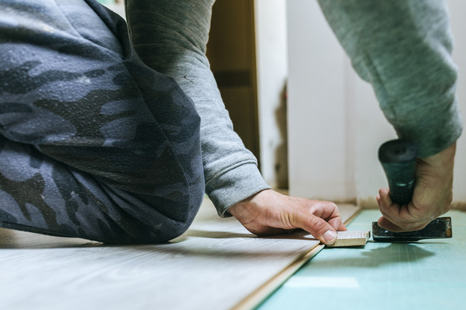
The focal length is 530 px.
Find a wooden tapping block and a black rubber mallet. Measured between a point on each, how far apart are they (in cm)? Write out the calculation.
Wooden tapping block: pixel (351, 238), depth ≈ 82.5 cm
Black rubber mallet: pixel (403, 192), depth ≈ 66.2 cm
Gap in the image plane ≈ 8.2 cm
Depth gap = 82.5 − 66.2 = 16.3 cm
Straight-line distance = √(gap in the image plane² + depth gap²) = √(8.2² + 16.3²) = 18.2 cm
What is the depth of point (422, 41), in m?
0.52
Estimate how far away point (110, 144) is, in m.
0.73
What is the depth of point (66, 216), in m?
0.77
